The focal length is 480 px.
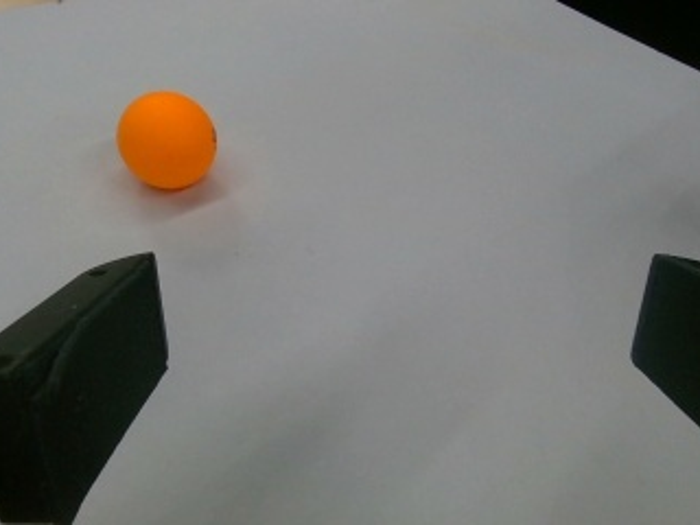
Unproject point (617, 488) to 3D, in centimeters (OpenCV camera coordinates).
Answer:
(9.1, 7.7, 16.0)

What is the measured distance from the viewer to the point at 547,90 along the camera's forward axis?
1.108 feet

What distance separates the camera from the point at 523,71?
1.147 ft

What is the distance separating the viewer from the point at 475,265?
0.707ft

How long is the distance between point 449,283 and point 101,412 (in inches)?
6.18

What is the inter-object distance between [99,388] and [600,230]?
0.810ft

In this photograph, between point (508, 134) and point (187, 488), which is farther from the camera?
point (508, 134)

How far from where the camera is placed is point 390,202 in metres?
0.233

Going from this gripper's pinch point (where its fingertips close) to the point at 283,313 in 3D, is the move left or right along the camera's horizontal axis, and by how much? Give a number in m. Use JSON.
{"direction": "left", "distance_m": 0.035}

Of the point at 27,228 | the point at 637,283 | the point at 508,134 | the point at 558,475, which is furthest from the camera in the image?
the point at 508,134

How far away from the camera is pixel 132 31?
29.5 cm

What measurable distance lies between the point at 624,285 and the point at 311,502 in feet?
0.574

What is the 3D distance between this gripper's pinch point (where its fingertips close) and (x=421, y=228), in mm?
117

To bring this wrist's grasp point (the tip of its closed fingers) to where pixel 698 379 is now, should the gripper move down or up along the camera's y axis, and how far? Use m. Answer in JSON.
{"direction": "down", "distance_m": 0.018}

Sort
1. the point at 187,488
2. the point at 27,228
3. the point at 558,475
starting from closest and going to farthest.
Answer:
the point at 187,488 → the point at 558,475 → the point at 27,228

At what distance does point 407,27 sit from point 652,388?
301 mm

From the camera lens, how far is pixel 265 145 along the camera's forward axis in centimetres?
24.5

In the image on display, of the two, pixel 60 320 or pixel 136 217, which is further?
pixel 136 217

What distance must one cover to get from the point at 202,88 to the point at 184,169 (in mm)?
96

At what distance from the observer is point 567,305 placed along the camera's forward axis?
210 mm

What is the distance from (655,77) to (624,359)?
0.963 ft

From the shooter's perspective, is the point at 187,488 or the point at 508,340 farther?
the point at 508,340

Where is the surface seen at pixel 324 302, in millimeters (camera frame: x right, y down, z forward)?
(-10, 16, 189)

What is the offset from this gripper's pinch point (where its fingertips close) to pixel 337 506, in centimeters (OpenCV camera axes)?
(-1.3, 7.1, 3.0)

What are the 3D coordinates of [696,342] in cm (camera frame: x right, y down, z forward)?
(5.9, 1.4, 8.1)

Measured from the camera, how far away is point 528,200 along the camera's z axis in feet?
0.832

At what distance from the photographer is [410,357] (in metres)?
0.179
